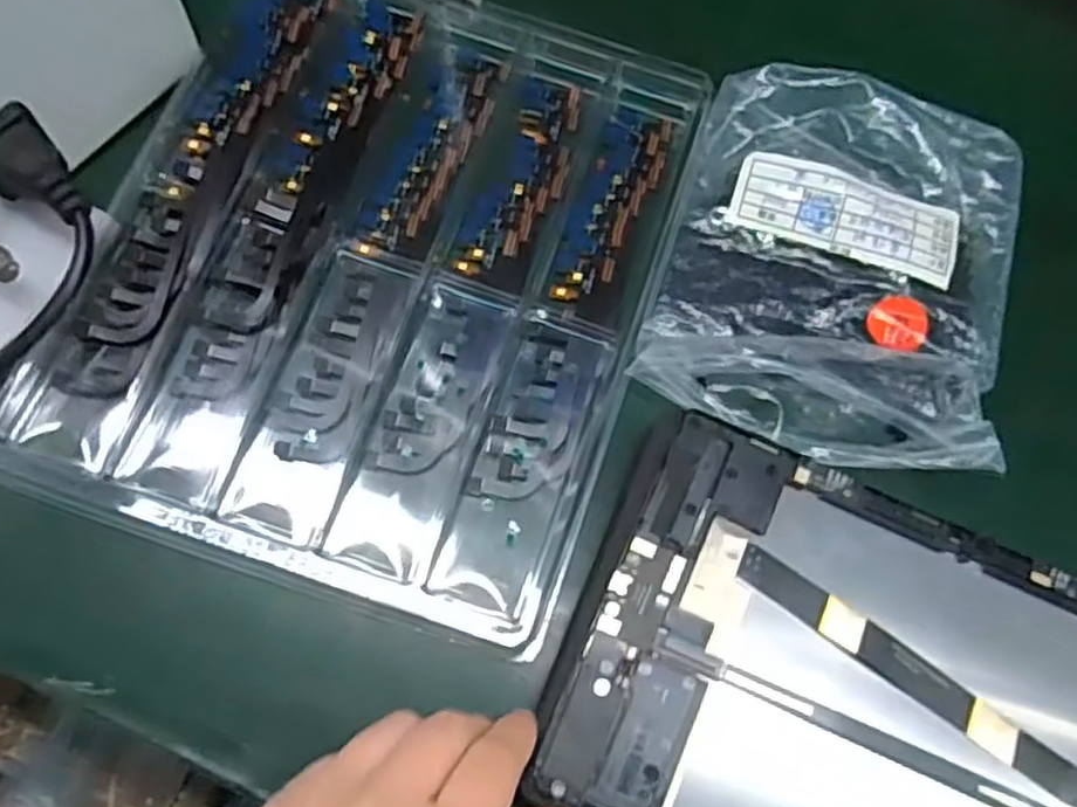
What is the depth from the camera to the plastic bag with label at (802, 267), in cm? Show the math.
Edges: (833, 68), (833, 468)
Actual size across the line of sight ≈ 16.8 cm
Apparent size = 468 - 68 = 400 px
Focal length ≈ 820 px
Distance from the camera = focal length · actual size / apparent size = 820 · 16.8 / 400 = 34.4 cm
